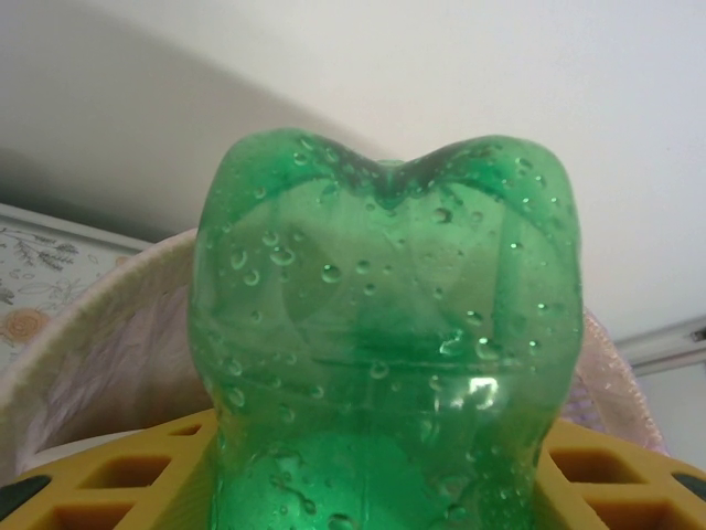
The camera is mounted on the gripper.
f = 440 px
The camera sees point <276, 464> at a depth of 2.5 inches.
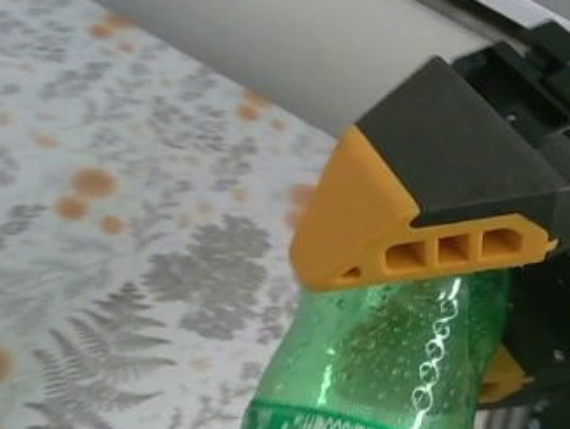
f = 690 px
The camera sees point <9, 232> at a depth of 23.5 inches.
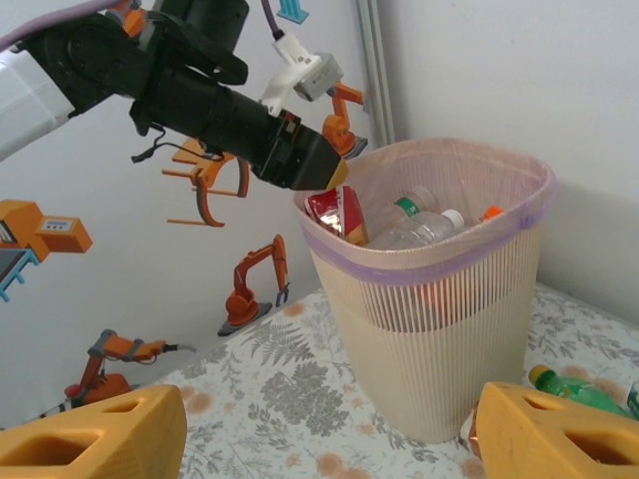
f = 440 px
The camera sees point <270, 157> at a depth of 15.6 inches.
